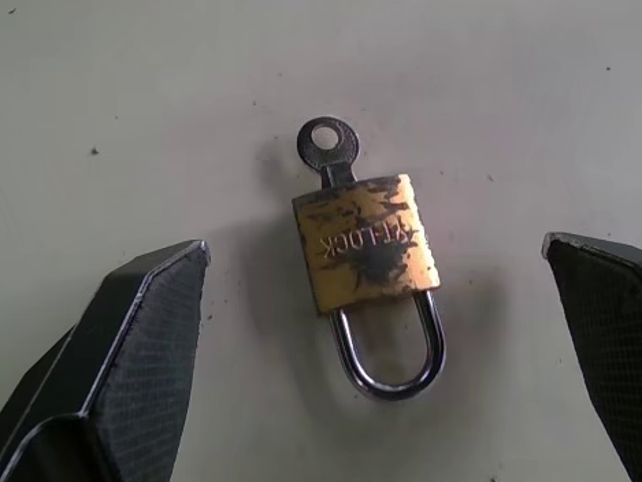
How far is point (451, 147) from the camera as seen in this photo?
11.9 cm

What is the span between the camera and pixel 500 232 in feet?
0.37

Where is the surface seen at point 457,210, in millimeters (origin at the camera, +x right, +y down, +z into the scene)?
(29, -7, 114)

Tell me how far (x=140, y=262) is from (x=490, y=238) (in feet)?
0.23

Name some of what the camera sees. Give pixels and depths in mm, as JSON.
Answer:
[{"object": "key", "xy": [327, 148], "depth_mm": 114}, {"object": "brass padlock", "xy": [366, 254], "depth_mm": 99}]

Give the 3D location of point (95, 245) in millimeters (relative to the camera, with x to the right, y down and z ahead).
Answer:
(-46, 1, 111)

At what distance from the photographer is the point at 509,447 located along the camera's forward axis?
0.10 meters

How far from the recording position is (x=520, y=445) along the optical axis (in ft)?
0.33

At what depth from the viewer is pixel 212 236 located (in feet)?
0.37

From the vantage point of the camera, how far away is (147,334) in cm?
7.2

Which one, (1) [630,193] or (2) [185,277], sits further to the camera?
(1) [630,193]

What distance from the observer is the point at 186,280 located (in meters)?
0.09

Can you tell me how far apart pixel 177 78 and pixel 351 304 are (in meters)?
0.07

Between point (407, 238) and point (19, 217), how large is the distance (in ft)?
0.26

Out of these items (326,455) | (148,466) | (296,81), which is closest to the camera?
(148,466)

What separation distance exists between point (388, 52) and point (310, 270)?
5.8 centimetres

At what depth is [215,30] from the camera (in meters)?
0.12

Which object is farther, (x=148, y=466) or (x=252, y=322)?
(x=252, y=322)
